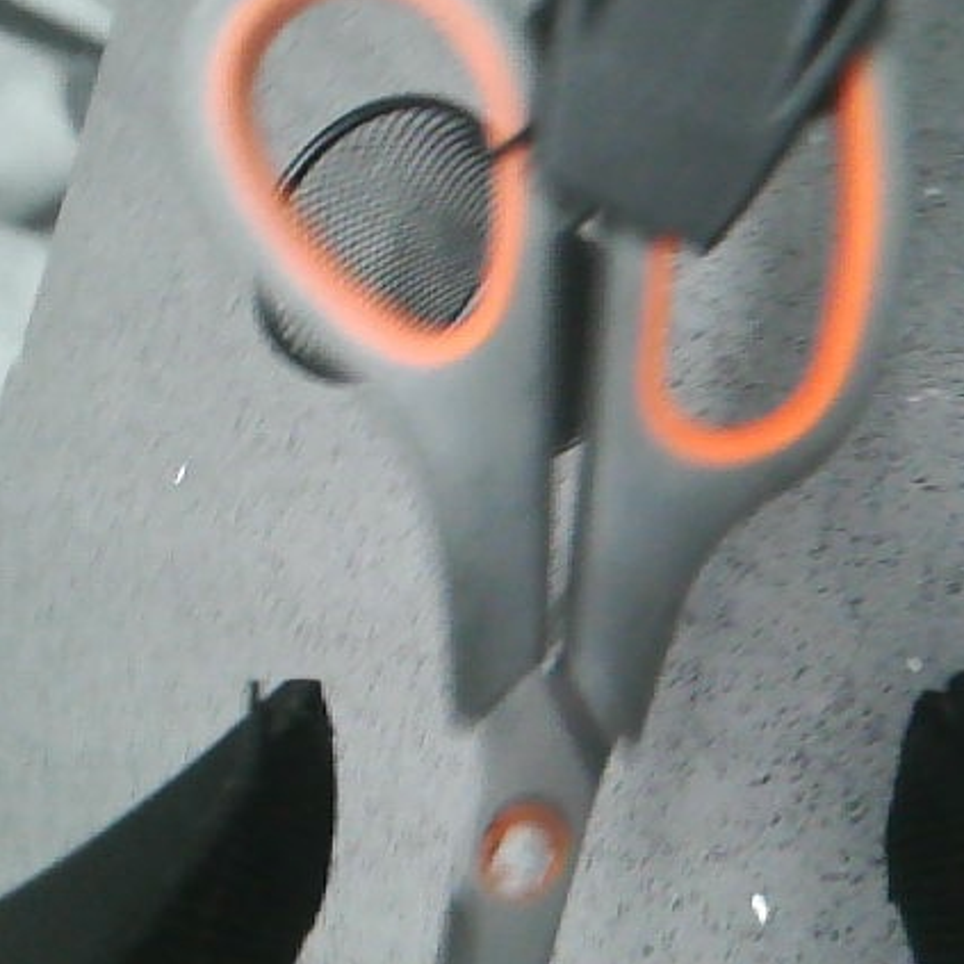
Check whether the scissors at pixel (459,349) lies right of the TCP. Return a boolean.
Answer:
false
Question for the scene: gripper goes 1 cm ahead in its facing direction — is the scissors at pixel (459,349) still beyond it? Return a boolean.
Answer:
true
